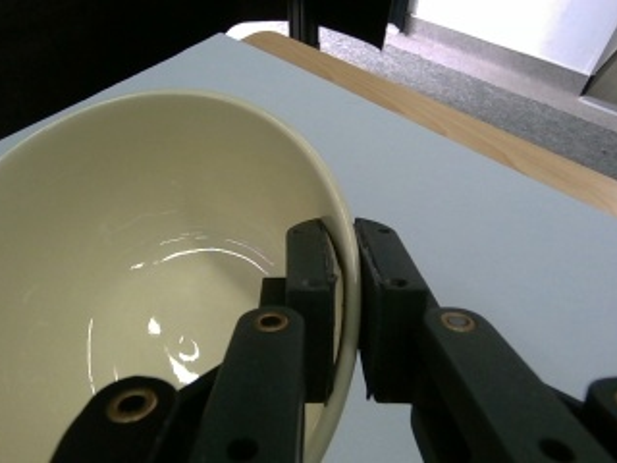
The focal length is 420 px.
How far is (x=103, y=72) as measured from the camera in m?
1.143

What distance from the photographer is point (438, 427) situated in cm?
6.6

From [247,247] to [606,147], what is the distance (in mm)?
1581

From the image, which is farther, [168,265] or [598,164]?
[598,164]

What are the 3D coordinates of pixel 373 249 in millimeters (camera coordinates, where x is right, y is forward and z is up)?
(13, 88, -4)

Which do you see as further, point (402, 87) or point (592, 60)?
point (592, 60)

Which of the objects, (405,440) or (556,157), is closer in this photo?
(405,440)

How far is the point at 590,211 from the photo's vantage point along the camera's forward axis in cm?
30.7

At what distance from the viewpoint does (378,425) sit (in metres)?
0.214

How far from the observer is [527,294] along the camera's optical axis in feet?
0.863

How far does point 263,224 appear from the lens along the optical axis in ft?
0.525

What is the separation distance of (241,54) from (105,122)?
0.367 meters

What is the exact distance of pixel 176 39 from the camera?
49.78 inches

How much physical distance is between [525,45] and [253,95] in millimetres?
1572

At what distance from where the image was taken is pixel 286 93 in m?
0.409

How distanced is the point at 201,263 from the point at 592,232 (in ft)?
0.891

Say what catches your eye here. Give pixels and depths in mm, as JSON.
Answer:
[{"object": "cream bowl", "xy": [116, 280], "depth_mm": 164}]

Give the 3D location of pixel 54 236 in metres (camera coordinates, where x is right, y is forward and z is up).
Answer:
(-0.087, 0.142, -0.002)
